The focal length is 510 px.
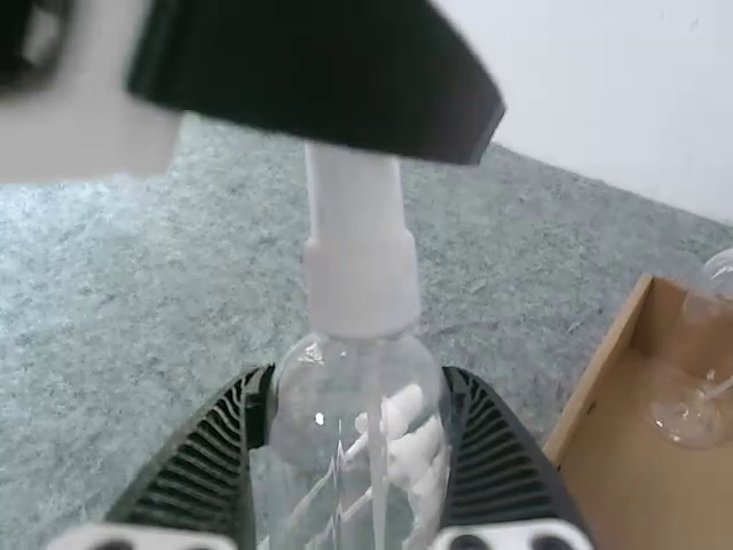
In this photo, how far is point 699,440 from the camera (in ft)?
0.924

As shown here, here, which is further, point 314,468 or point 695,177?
point 695,177

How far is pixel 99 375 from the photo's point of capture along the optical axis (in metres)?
0.296

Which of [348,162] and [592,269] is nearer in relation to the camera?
[348,162]

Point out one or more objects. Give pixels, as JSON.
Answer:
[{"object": "clear plastic bottle", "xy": [354, 460]}]

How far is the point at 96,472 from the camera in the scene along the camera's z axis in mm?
251

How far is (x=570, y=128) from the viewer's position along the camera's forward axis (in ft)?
1.588

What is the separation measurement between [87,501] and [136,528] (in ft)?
0.671

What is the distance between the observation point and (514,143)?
529mm

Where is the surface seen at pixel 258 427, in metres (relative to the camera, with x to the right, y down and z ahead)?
(-0.026, 0.033, 0.112)

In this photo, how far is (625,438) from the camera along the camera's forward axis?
0.929ft

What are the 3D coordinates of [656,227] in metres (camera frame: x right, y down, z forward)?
(0.224, -0.039, 0.415)

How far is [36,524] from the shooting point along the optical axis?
0.234 metres

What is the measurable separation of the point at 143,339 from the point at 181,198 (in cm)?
14.9

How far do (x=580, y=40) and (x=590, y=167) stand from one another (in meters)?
0.115

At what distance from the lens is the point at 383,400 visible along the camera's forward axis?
110mm

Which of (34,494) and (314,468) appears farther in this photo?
(34,494)

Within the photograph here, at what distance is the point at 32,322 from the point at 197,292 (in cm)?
10.1
